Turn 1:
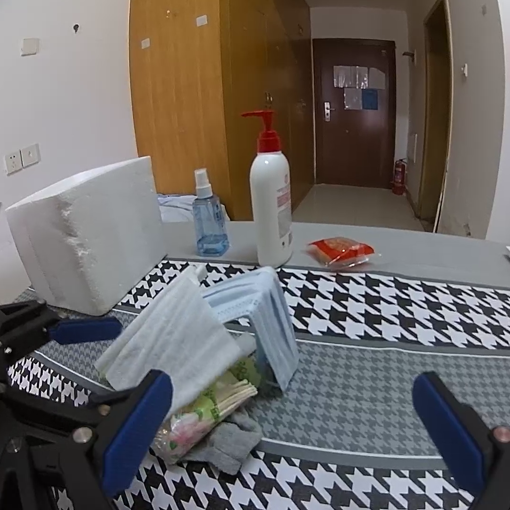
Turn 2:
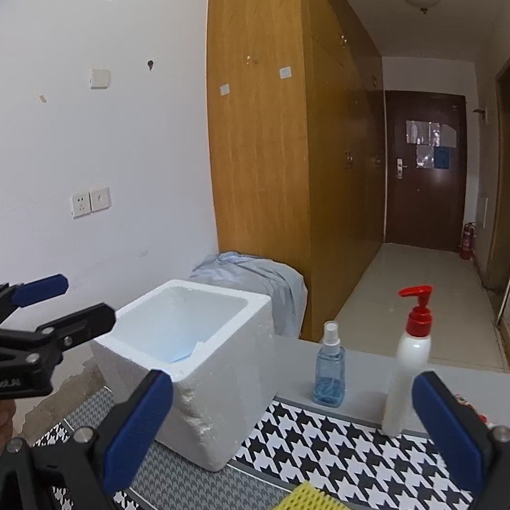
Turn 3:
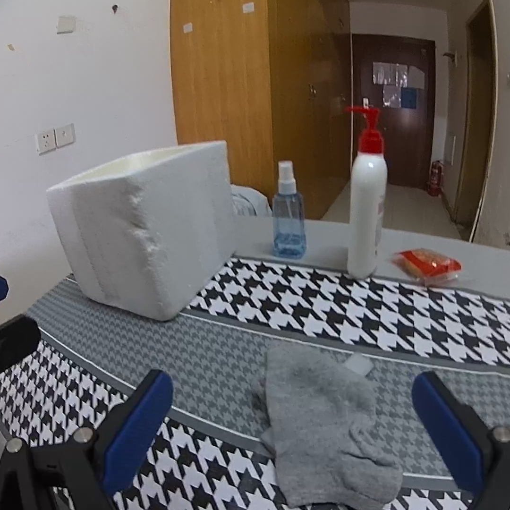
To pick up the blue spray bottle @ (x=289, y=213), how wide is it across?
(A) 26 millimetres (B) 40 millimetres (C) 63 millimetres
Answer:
B
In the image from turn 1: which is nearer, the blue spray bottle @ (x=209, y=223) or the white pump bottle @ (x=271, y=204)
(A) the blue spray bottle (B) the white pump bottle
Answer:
B
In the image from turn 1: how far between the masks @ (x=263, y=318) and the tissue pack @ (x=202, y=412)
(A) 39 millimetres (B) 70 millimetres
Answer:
B
